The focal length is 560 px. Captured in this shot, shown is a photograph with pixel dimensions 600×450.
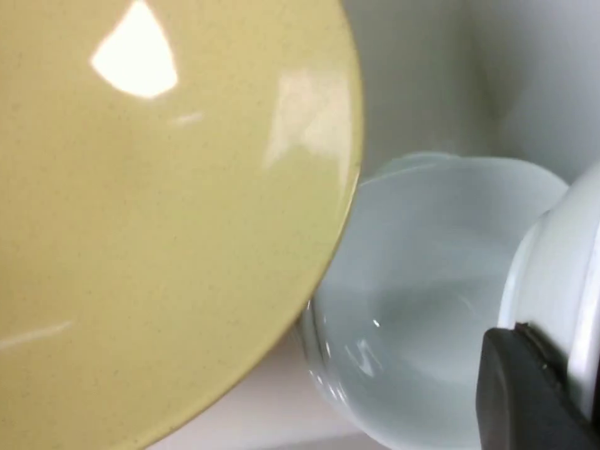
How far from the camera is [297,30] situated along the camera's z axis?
0.655 ft

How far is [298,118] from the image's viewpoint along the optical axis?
0.645 ft

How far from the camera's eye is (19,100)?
24.7cm

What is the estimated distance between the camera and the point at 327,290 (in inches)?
9.71

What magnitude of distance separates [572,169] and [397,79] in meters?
0.132

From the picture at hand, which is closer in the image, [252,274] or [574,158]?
[252,274]

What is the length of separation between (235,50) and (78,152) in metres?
0.081

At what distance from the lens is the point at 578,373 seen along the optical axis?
9.4 centimetres

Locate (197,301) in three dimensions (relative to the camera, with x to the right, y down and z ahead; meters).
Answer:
(-0.034, 0.026, 0.189)

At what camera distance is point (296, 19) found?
0.200 m

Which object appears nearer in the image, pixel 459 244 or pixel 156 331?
pixel 156 331

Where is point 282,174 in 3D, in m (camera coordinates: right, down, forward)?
(-0.006, -0.017, 0.196)

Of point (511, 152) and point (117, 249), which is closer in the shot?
point (117, 249)

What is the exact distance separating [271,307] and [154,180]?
3.75 inches

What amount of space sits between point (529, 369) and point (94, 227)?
0.606ft

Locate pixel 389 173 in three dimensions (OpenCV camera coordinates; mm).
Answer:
(41, -23, 255)

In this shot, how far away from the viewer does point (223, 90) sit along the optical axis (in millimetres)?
224

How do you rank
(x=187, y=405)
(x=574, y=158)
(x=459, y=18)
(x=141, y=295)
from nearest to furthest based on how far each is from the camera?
(x=187, y=405)
(x=141, y=295)
(x=574, y=158)
(x=459, y=18)

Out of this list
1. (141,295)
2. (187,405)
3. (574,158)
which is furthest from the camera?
(574,158)

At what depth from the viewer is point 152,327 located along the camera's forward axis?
191 millimetres

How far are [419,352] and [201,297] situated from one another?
0.113 meters

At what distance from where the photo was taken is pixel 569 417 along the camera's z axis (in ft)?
0.267

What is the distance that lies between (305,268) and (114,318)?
0.079m
